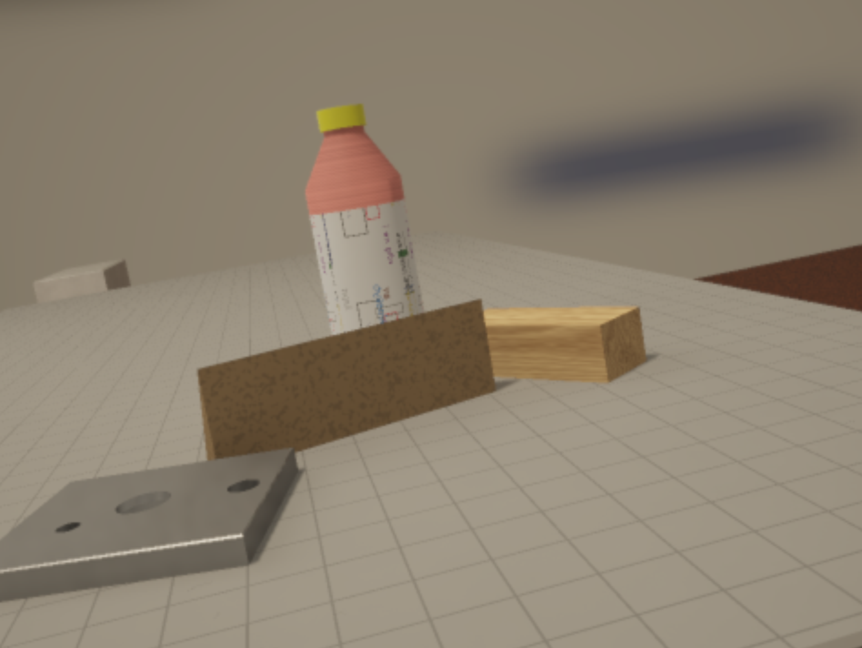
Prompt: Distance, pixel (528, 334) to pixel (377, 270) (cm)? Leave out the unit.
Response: 14.0

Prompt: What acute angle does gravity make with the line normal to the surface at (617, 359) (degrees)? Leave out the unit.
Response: 90

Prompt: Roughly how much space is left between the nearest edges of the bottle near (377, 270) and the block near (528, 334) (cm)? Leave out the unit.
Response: 7.5

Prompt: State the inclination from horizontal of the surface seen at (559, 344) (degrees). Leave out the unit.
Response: 90

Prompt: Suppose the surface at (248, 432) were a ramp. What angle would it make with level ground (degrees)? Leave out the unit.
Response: 90

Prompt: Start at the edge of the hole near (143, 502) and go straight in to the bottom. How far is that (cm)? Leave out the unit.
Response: 0.4

